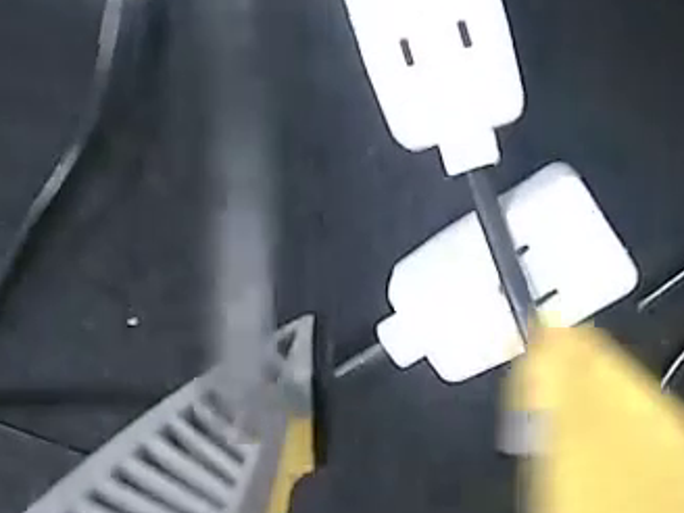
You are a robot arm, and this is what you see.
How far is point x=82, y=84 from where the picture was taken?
22.3 cm.
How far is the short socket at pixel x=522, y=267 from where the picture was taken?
20.0 cm.
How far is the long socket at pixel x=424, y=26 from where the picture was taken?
18.4 cm.
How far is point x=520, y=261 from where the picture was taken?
20.0 cm.
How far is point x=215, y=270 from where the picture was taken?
23.4 cm.
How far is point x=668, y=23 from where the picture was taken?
20.4 cm.
